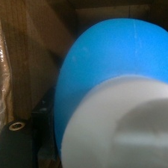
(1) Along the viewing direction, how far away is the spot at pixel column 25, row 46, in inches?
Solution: 3.4 inches
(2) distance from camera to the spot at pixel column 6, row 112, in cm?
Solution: 7.1 centimetres
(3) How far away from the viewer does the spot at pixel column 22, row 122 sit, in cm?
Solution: 7.8 centimetres
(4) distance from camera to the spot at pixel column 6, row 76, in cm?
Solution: 7.2 centimetres
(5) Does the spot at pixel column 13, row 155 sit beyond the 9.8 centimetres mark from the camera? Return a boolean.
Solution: false
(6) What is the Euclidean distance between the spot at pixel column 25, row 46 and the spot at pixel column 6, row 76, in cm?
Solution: 2.2 centimetres
